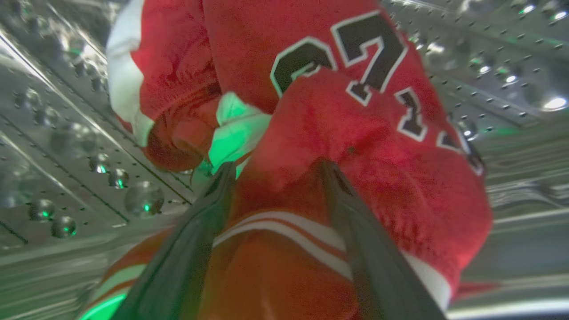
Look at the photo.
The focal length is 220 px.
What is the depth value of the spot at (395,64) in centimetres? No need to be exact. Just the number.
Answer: 14
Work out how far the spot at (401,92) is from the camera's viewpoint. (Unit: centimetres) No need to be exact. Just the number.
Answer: 14
